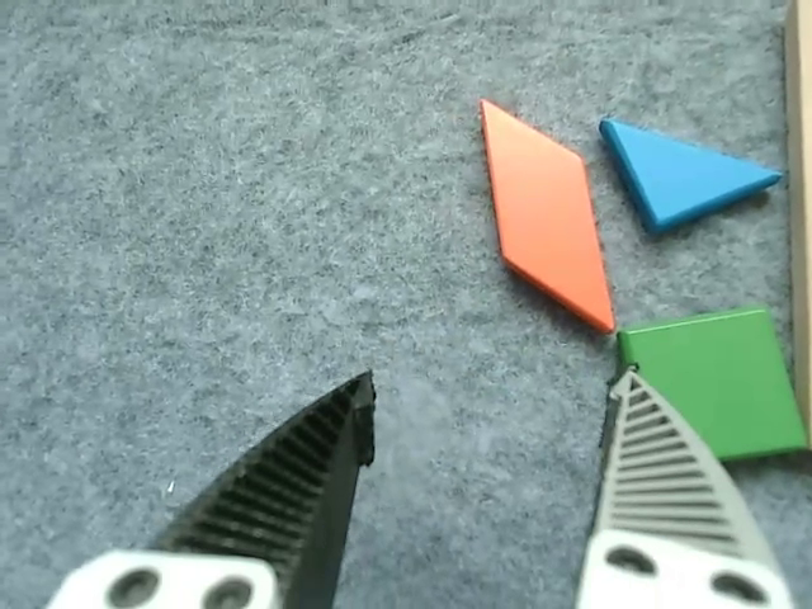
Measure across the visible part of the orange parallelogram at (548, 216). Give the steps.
True span ~ 2.5 cm
Endpoints: (497, 226), (592, 208)
Span in the image = sqrt((592 - 497)**2 + (226 - 208)**2) = 97 px
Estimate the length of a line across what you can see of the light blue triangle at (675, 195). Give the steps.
True span ~ 2.3 cm
Endpoints: (665, 230), (691, 145)
Span in the image = sqrt((691 - 665)**2 + (230 - 145)**2) = 89 px
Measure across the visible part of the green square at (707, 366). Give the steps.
True span ~ 3.3 cm
Endpoints: (698, 317), (724, 458)
Span in the image = sqrt((724 - 698)**2 + (458 - 317)**2) = 143 px
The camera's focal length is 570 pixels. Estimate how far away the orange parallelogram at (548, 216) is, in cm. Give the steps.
Depth = focal length * true span / span in the image = 570 * 2.5 / 97 = 14.7 cm
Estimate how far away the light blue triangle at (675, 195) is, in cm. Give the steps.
Depth = focal length * true span / span in the image = 570 * 2.3 / 89 = 14.7 cm
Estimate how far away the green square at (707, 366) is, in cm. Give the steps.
Depth = focal length * true span / span in the image = 570 * 3.3 / 143 = 13.2 cm
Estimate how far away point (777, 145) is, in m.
0.155
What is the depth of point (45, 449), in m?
0.177
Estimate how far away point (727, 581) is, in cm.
7.2
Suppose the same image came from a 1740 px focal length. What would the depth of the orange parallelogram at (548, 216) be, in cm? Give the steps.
Depth = focal length * true span / span in the image = 1740 * 2.5 / 97 = 44.8 cm
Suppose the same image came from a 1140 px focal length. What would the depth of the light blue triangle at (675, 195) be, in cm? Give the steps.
Depth = focal length * true span / span in the image = 1140 * 2.3 / 89 = 29.5 cm
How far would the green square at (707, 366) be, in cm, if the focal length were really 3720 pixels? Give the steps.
Depth = focal length * true span / span in the image = 3720 * 3.3 / 143 = 85.8 cm
